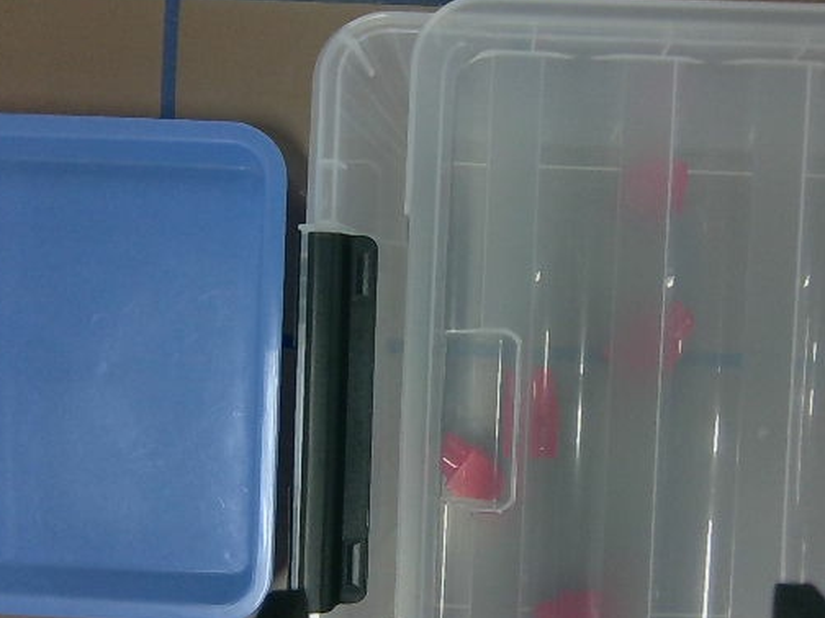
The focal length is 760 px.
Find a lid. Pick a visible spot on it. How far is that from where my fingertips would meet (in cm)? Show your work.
Where the fingertips would meet: pixel (536, 602), depth ≈ 16.0 cm
Lid: pixel (118, 246), depth ≈ 52.2 cm
Forward = object depth − fingertip depth = 52.2 − 16.0 = 36.2 cm
Right of the fingertips ≈ -25.9 cm
Down from the fingertips ≈ -11.5 cm
Straight-line distance = √(forward² + right² + down²) = √(36.2² + (-25.9)² + (-11.5)²) = 46.0 cm
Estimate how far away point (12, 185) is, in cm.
52.1
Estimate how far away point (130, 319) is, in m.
0.52
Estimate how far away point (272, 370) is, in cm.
49.9
